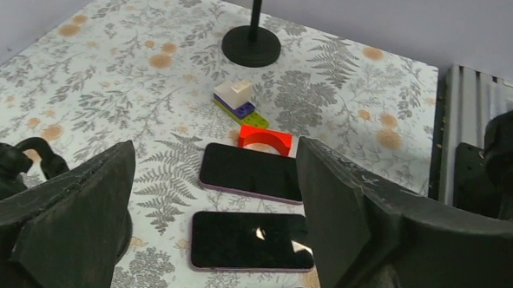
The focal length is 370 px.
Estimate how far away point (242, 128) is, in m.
0.545
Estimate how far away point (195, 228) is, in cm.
45.0
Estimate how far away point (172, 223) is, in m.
0.464
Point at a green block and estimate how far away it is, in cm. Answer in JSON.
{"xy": [254, 120], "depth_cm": 57.8}
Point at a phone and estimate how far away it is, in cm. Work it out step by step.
Location: (241, 241)
Edges: (251, 270), (253, 213)
Span in pixels = √((253 - 251)² + (270 - 213)²) = 57 px
Real span ≈ 6.7 cm
Depth = focal length · real span / span in pixels = 370 · 6.7 / 57 = 43.5 cm
